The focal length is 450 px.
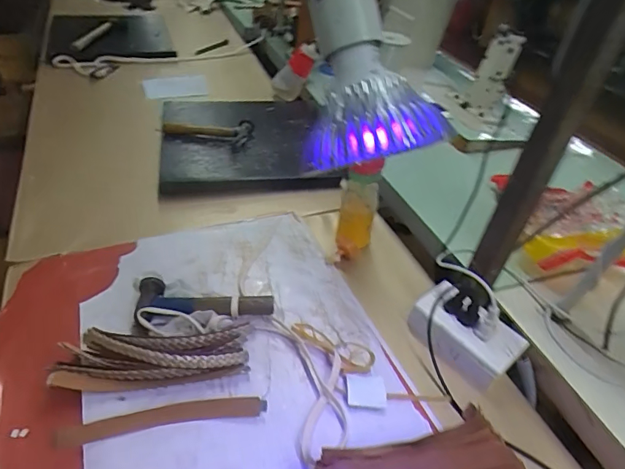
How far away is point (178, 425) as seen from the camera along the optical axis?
43.4 cm

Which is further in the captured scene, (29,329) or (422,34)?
(422,34)

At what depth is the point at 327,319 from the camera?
1.811 ft

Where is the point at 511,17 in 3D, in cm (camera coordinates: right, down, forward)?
(40.4, -44.0, 90.9)

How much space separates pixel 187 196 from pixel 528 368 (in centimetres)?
52.9

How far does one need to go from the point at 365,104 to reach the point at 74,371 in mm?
400

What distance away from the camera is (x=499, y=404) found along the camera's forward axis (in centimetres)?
50.5

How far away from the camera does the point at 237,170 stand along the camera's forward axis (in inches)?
29.61

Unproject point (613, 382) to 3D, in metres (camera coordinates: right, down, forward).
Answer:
(0.326, 0.161, 0.486)

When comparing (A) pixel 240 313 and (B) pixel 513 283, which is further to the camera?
(B) pixel 513 283

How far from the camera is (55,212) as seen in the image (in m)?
1.124

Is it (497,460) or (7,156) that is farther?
(7,156)

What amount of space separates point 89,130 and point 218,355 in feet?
2.522

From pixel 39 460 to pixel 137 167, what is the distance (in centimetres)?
72.1

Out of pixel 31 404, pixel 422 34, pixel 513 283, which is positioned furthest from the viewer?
pixel 422 34

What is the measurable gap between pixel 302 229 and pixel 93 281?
0.287 meters

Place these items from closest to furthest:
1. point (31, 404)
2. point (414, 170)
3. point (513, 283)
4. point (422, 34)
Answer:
point (31, 404)
point (513, 283)
point (414, 170)
point (422, 34)

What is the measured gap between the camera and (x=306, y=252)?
639 millimetres

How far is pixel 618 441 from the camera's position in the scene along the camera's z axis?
1.478 feet

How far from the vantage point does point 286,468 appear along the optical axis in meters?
0.412

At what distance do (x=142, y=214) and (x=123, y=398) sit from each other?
2.305ft

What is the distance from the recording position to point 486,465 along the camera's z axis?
39.0 cm

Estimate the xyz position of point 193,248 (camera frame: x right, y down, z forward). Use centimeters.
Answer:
(-16.3, 1.9, 61.1)
